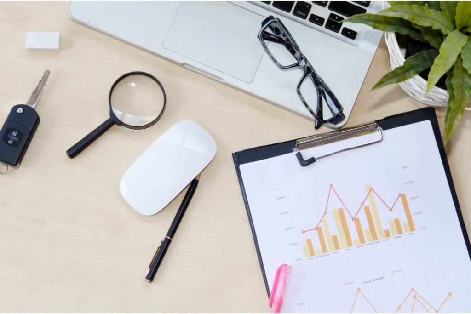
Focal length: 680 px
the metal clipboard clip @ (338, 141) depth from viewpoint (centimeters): 72.6
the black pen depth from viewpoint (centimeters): 70.9
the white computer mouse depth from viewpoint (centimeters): 70.7
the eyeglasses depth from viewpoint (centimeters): 72.3
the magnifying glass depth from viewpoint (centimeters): 72.4
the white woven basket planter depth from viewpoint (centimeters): 67.8
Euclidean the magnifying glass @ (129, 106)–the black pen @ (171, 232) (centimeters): 14.0
